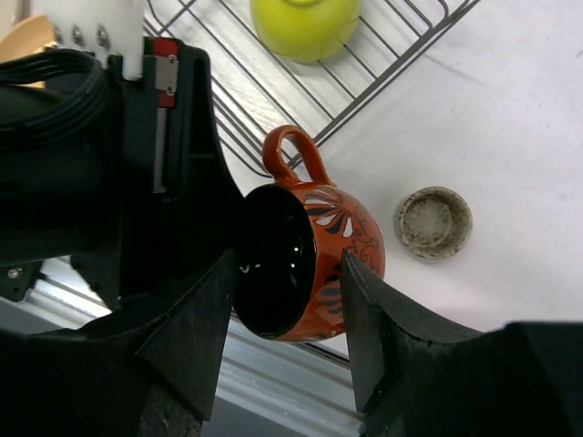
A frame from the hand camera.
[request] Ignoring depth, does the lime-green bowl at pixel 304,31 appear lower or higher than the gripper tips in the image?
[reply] Higher.
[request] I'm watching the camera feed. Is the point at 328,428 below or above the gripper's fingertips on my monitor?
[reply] Below.
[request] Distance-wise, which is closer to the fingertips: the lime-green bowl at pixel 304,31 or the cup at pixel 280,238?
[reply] The cup.
